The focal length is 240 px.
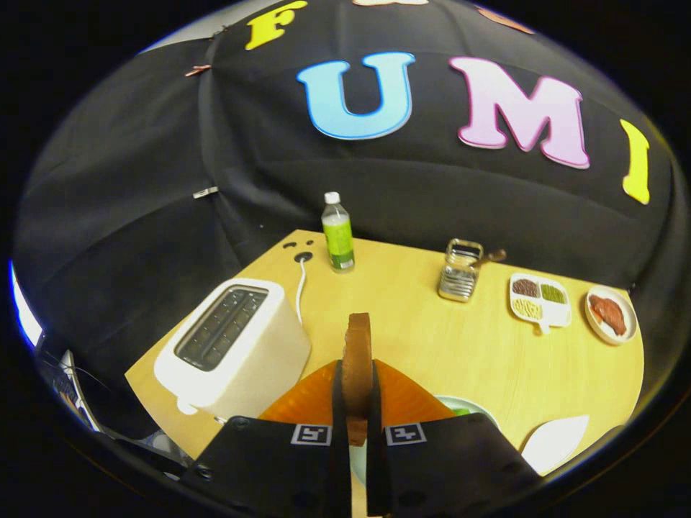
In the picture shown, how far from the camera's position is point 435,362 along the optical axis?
33.8 cm

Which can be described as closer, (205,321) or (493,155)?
(205,321)

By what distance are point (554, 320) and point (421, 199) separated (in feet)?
1.610

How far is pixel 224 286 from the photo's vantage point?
12.88 inches

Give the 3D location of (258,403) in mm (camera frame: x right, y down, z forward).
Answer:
(-111, 202, 224)

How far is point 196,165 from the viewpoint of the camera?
803mm

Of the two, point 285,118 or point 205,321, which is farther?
point 285,118

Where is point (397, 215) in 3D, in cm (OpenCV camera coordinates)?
(15.4, -15.0, 68.2)

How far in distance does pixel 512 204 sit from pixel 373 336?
511 mm

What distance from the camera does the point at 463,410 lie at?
9.09 inches

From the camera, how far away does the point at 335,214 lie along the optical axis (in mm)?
523

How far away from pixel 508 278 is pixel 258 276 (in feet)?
2.197

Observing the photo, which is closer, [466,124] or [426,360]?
[426,360]

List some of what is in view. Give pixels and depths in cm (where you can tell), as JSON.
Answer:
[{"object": "wooden table", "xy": [439, 345], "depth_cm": 36.8}, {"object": "white toaster", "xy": [230, 352], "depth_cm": 21.3}, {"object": "white divided dish", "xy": [539, 301], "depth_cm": 37.7}, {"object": "pale plate", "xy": [471, 409], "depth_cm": 22.4}, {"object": "glass jar", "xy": [460, 271]}, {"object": "green bottle", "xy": [337, 234], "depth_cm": 53.9}]

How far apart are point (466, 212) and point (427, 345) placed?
0.419 m

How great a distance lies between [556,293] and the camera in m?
0.382

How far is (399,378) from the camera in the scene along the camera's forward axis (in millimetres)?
112

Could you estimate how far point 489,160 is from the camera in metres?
0.457
